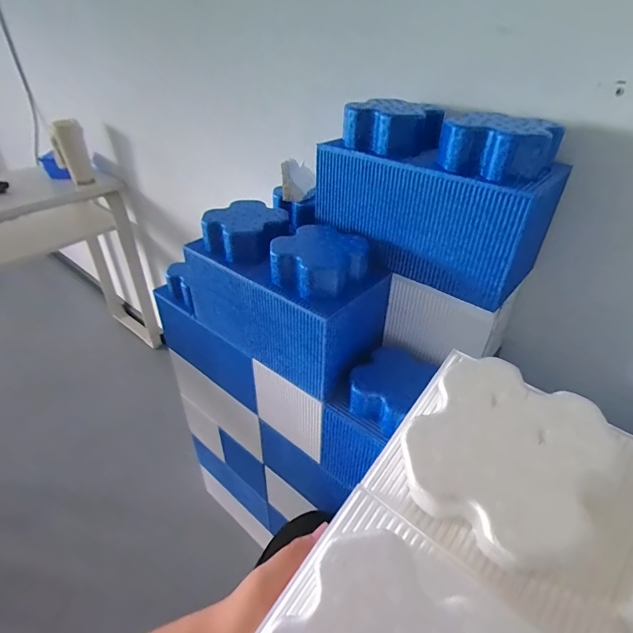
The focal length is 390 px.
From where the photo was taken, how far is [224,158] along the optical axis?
1480 mm

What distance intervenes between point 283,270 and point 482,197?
0.842 feet

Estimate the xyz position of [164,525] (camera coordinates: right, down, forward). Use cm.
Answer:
(-51.4, 70.5, 132.7)

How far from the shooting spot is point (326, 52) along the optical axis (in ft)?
4.57

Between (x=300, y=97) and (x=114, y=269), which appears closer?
(x=300, y=97)

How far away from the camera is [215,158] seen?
4.793 feet

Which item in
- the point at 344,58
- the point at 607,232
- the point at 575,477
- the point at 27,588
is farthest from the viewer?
the point at 344,58

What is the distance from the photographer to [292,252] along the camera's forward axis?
51.7cm

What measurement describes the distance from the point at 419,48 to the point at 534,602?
5.590 ft

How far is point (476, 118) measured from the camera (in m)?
0.47

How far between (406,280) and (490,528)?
1.279ft

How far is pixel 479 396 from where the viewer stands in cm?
28.6

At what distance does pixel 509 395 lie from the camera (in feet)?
0.93

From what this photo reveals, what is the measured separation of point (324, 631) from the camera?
21.0 cm

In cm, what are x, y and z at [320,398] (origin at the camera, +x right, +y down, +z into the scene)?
(0.6, 11.8, 56.7)

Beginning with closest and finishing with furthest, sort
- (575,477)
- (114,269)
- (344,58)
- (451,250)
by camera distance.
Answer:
1. (575,477)
2. (451,250)
3. (344,58)
4. (114,269)

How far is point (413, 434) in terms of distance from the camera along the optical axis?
0.910 feet

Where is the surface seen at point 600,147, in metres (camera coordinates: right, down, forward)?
(0.392, -0.233, 0.543)

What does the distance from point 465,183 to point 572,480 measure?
13.14 inches

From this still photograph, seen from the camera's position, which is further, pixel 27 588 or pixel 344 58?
pixel 344 58

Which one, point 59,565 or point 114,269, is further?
point 114,269

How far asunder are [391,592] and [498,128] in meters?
0.45

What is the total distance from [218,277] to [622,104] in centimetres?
93.8
